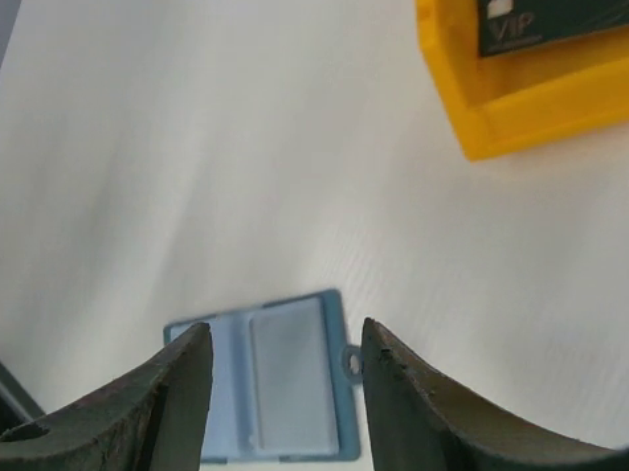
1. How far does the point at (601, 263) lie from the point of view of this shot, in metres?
0.251 m
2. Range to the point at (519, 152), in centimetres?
28.2 cm
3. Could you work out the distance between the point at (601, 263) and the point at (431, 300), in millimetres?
87 mm
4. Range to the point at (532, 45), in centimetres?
26.4 cm
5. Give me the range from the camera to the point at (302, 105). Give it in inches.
14.5 in
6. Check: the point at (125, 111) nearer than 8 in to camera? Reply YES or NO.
NO
